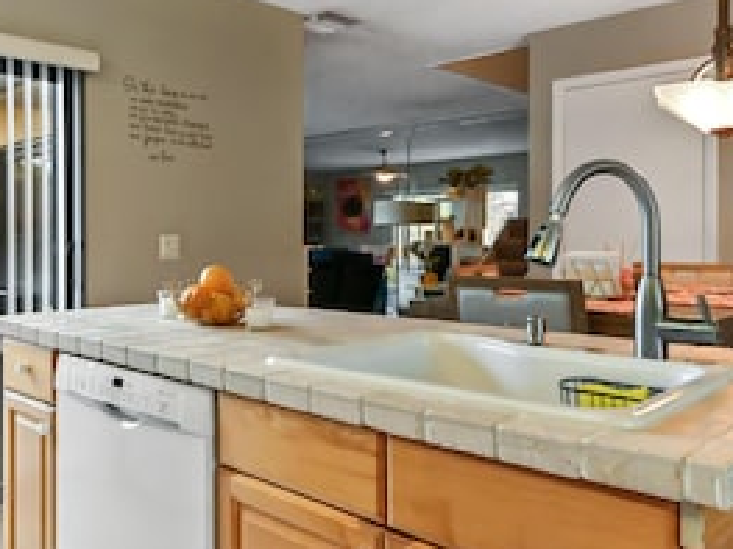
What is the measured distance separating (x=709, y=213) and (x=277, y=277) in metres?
2.35

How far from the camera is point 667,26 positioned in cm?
449

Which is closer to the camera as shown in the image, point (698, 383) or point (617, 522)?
point (617, 522)

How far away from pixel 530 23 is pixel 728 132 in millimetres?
1591

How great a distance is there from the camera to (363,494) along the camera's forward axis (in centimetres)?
114

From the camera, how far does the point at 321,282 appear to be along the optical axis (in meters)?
6.83

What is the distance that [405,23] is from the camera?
14.5 ft

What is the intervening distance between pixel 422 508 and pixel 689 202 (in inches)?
152

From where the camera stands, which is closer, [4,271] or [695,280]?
[4,271]

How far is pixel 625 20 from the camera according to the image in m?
4.60

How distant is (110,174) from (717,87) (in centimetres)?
251

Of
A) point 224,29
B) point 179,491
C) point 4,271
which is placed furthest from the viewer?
point 224,29

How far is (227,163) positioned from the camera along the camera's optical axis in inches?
145

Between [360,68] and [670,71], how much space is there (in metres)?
2.02

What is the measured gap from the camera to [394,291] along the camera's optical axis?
8.06 m

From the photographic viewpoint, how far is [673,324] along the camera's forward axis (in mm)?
1439

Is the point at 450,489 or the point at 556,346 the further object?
the point at 556,346

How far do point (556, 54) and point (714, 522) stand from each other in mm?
4299

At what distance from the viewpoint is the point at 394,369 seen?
1626 millimetres

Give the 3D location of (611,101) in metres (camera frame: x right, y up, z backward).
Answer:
(1.33, 1.00, -4.64)

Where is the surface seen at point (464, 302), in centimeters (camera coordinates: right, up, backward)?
(34, -11, -302)

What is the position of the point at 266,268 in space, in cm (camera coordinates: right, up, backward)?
(-59, 3, -396)

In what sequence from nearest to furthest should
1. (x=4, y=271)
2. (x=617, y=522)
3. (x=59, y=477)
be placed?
(x=617, y=522)
(x=59, y=477)
(x=4, y=271)
